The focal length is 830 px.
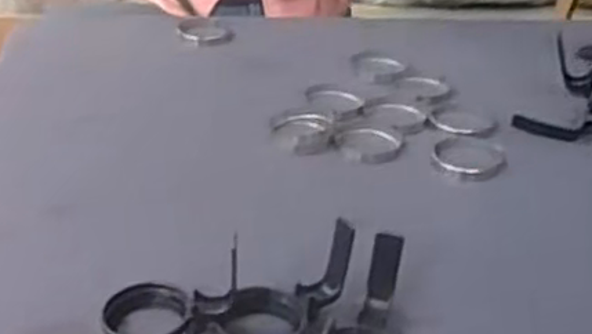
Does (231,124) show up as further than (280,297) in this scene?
Yes

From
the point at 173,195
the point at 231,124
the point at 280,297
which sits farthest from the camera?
the point at 231,124

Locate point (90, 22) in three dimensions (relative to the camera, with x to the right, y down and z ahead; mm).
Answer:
(-278, -194, 1120)

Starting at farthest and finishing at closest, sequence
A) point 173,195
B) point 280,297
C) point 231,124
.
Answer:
1. point 231,124
2. point 173,195
3. point 280,297

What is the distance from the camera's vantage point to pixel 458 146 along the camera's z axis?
0.90 metres

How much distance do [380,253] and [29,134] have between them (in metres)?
0.42

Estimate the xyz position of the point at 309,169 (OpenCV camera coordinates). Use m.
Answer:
(0.013, 0.003, 0.873)

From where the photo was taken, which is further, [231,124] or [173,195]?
[231,124]

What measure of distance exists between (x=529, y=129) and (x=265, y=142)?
27.9 centimetres

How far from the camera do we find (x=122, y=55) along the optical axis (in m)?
1.04

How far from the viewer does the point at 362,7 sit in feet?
8.14

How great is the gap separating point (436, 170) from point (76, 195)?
0.36 m

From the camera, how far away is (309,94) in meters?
0.96

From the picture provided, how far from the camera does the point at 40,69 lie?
0.99 meters

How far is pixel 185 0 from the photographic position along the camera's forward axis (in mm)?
1340

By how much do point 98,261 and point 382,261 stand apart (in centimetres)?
24.7

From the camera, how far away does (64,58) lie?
1016 mm

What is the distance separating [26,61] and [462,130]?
20.50 inches

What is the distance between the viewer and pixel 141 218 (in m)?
0.78

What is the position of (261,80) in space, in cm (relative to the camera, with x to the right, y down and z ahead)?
(-4.3, -10.2, 100.9)

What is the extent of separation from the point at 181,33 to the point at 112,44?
94 millimetres

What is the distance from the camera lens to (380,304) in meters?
0.64
